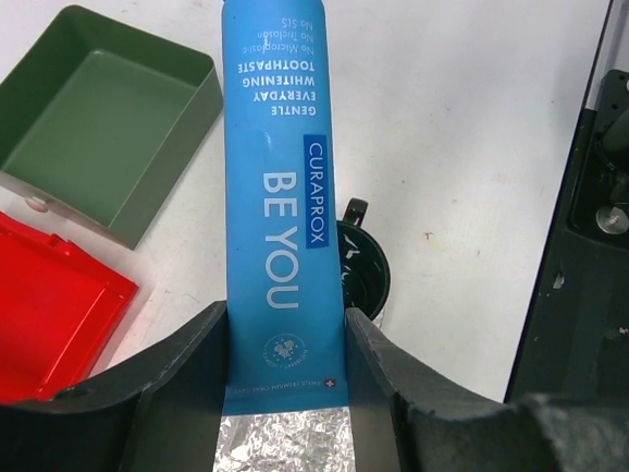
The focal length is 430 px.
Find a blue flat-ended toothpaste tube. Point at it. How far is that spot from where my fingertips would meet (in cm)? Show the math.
Where the fingertips would meet: pixel (287, 315), depth ≈ 14.9 cm
Blue flat-ended toothpaste tube: pixel (283, 261), depth ≈ 12.6 cm
Forward = object depth − fingertip depth = 12.6 − 14.9 = -2.3 cm
Right of the fingertips ≈ 0.0 cm
Down from the fingertips ≈ -1.9 cm
Distance = √(forward² + right² + down²) = √((-2.3)² + 0.0² + (-1.9)²) = 3.0 cm
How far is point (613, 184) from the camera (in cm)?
41.1
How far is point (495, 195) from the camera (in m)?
0.422
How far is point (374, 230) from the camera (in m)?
0.414
